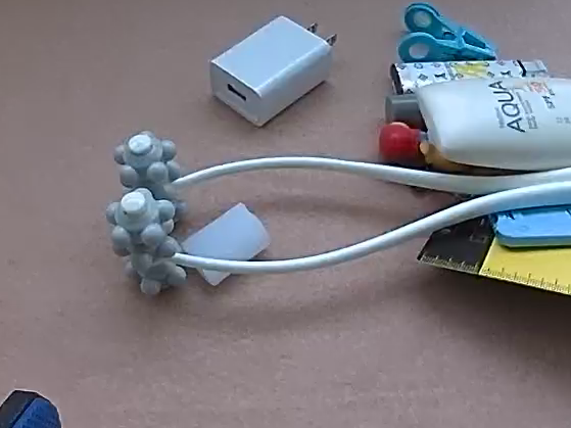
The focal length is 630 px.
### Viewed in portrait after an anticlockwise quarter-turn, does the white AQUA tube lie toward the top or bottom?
top

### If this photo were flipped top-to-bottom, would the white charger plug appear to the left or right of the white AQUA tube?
left

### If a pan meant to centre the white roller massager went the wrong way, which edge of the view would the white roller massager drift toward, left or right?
left

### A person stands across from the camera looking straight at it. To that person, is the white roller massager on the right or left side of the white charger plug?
right

